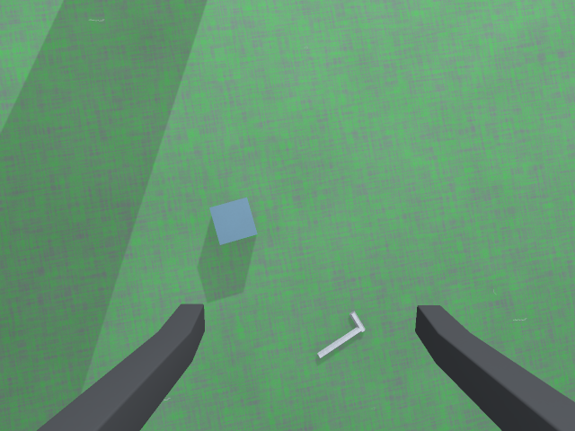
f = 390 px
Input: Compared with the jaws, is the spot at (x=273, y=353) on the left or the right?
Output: left
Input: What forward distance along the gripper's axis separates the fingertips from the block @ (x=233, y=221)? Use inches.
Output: about 2.5 in
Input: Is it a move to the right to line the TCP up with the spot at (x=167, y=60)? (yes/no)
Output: no
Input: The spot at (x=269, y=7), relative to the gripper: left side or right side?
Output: left
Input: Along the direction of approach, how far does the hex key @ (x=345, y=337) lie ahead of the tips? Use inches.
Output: about 2.7 in
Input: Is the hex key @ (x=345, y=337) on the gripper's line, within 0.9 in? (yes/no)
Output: no
